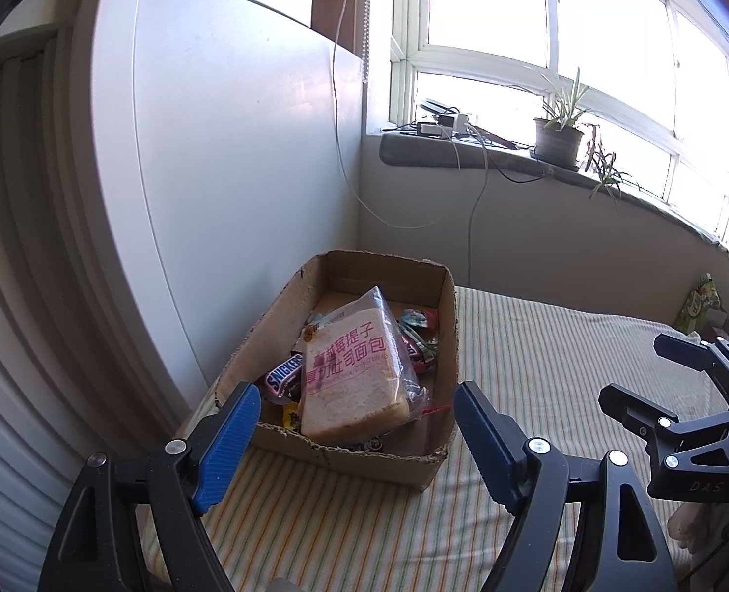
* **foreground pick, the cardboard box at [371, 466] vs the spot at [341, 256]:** The cardboard box at [371, 466]
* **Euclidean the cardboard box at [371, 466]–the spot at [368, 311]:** 12.0 centimetres
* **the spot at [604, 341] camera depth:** 34.7 centimetres
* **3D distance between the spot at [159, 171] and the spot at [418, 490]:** 31.5 centimetres
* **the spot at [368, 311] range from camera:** 24.3 centimetres
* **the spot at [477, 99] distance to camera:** 114.9 centimetres
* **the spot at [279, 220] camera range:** 39.4 centimetres
